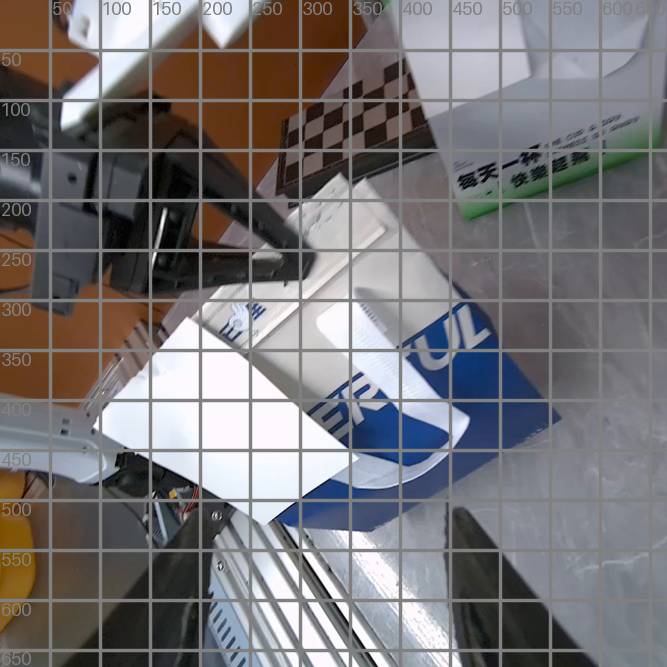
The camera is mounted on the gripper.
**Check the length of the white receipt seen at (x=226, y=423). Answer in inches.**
Around 5.0 inches

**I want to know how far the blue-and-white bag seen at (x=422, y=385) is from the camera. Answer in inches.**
Around 9.4 inches

